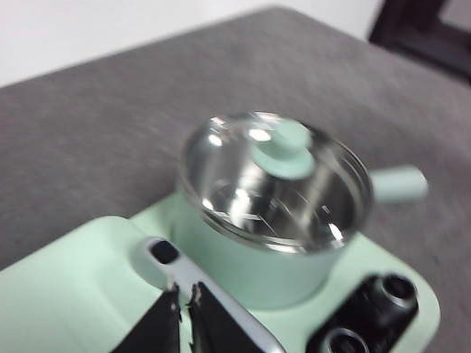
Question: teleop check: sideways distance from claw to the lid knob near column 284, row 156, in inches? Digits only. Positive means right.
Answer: 2.9

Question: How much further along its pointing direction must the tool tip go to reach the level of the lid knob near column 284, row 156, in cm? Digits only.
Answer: 19.8

